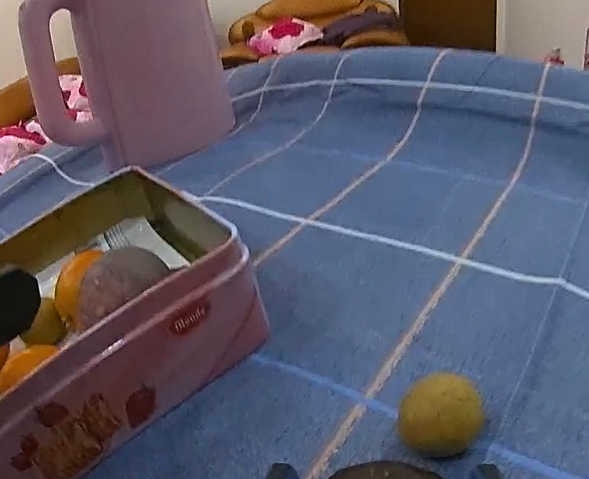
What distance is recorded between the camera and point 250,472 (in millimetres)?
135

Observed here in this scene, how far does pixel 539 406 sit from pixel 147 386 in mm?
140

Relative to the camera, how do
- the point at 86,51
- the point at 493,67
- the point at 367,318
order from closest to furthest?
the point at 367,318 → the point at 493,67 → the point at 86,51

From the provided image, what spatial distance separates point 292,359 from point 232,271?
4.2 centimetres

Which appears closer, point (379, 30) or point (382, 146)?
point (382, 146)

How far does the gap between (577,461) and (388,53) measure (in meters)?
0.36

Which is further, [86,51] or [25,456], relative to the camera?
[86,51]

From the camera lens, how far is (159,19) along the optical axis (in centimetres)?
36.0

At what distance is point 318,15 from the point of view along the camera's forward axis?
347.3 centimetres

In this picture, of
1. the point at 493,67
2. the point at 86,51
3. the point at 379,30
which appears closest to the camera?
the point at 493,67

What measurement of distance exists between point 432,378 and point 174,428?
0.10 m

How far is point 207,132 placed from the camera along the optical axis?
427mm

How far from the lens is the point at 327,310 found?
0.20 metres

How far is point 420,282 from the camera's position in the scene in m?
0.20

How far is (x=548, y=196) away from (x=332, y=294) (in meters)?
0.15

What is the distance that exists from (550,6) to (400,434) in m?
3.38

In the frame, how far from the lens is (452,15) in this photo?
12.168 ft

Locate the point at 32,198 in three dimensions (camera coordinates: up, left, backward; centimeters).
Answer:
(5.8, 26.8, -41.5)

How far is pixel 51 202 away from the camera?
0.40 m

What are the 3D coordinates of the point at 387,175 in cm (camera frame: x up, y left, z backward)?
(4.3, -5.9, -29.7)

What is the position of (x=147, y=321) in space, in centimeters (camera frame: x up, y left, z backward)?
(-2.6, 5.1, -15.0)

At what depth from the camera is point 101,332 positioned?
0.14 metres

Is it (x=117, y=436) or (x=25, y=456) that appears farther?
(x=117, y=436)
